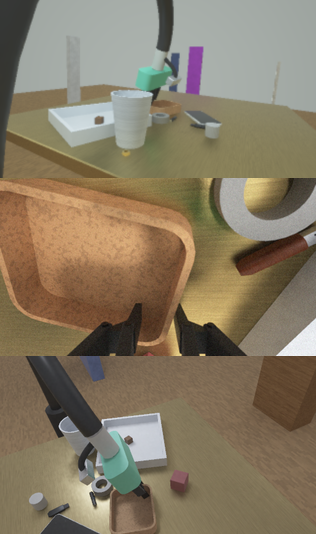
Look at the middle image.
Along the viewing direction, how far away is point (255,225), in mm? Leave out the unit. 93
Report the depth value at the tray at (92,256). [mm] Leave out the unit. 135
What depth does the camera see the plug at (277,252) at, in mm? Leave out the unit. 106
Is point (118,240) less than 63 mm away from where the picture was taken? nope
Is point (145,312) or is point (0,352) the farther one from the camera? point (0,352)
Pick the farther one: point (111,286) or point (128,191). point (111,286)
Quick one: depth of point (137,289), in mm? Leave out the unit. 146
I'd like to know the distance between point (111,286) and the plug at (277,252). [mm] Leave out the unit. 125
